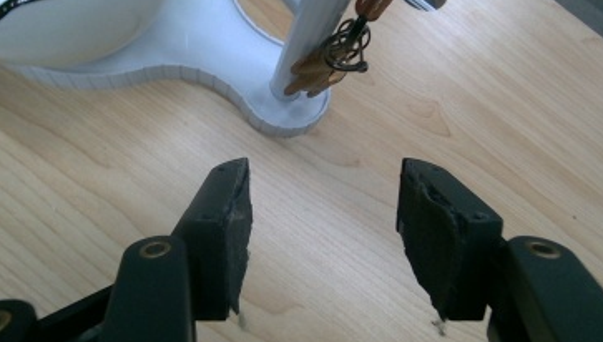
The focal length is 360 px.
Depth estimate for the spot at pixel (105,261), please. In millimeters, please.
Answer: About 191 mm.
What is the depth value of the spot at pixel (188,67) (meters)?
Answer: 0.214 m.
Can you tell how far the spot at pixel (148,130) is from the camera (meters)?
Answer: The depth is 0.213 m.
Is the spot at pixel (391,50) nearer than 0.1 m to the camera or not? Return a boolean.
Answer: False
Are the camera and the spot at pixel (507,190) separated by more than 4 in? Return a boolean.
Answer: True
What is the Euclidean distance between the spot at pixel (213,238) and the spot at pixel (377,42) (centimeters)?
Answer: Close to 23.6 cm.
